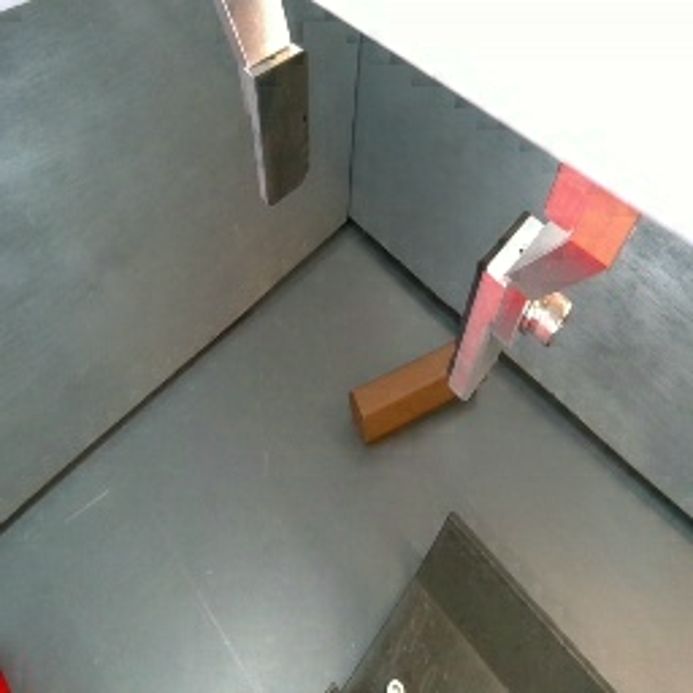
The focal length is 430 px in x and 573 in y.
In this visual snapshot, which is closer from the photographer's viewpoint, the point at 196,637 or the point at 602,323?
the point at 196,637

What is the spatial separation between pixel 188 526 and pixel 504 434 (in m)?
0.231

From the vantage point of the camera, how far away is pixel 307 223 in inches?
15.15

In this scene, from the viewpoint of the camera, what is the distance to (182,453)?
0.308 meters

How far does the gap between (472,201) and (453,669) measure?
0.257m

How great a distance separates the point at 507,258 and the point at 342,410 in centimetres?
23.0

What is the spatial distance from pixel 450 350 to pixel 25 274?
29.5cm

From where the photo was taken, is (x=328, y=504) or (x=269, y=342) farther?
(x=269, y=342)

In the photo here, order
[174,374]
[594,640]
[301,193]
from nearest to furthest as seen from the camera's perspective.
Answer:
[594,640], [174,374], [301,193]

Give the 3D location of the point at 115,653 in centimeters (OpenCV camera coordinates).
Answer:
(-13.3, 13.6, 25.0)

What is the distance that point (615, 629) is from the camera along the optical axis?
25.5 centimetres

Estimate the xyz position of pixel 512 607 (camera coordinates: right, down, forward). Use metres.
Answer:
(0.096, 0.107, 0.231)

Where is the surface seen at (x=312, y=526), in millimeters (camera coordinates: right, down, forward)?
(-17, 89, 284)

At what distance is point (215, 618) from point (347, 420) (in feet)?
0.436

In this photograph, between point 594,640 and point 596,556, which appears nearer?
point 594,640

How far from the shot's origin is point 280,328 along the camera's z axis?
1.180 feet

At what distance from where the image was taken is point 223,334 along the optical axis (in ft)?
1.169

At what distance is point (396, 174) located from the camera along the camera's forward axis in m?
0.383

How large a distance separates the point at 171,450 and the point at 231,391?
0.054 m

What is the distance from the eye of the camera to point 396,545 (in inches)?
10.96

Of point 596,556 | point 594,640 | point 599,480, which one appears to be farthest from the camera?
point 599,480

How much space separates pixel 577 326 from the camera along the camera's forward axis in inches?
12.13

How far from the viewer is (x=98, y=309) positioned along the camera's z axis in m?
0.301
